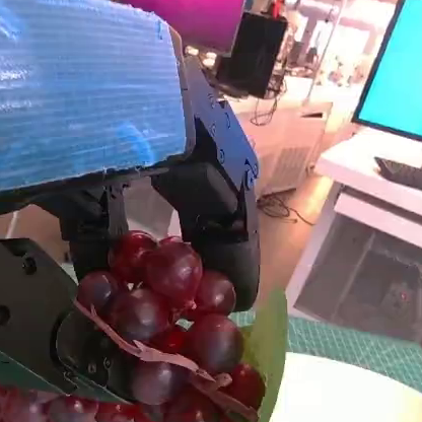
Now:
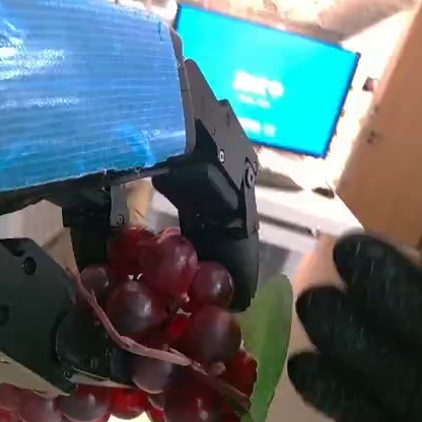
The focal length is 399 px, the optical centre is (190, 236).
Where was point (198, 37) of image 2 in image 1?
[419, 30]
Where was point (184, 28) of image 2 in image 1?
[403, 21]
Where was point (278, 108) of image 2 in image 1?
out of view
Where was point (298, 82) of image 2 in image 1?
out of view
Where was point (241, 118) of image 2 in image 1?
out of view
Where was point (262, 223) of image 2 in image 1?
out of view
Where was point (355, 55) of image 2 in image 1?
out of view
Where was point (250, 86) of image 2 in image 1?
out of view
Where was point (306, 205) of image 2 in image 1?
out of view
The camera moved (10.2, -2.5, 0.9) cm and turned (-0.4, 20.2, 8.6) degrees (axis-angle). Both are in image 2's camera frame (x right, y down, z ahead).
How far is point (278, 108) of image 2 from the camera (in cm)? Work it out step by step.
Match in image 1: out of view, so can't triangulate
Estimated depth ≈ 126.8 cm
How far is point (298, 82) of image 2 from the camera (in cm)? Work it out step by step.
Match in image 1: out of view, so can't triangulate
Estimated depth ≈ 124.0 cm
